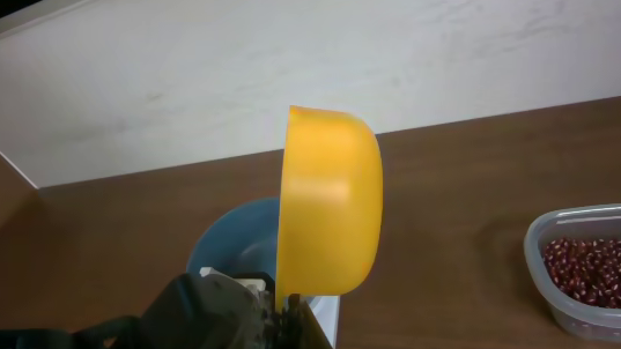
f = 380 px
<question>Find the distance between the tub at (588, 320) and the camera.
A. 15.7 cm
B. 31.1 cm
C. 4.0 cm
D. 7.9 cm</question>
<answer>B. 31.1 cm</answer>
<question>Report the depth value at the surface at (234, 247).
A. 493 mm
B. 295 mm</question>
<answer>A. 493 mm</answer>
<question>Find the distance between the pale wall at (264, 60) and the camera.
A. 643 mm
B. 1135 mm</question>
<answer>A. 643 mm</answer>
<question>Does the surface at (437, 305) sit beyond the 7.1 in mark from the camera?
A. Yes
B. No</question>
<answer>A. Yes</answer>
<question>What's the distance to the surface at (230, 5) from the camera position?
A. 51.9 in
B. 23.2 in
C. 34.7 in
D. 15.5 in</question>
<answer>B. 23.2 in</answer>
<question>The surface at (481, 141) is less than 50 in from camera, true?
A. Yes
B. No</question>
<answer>A. Yes</answer>
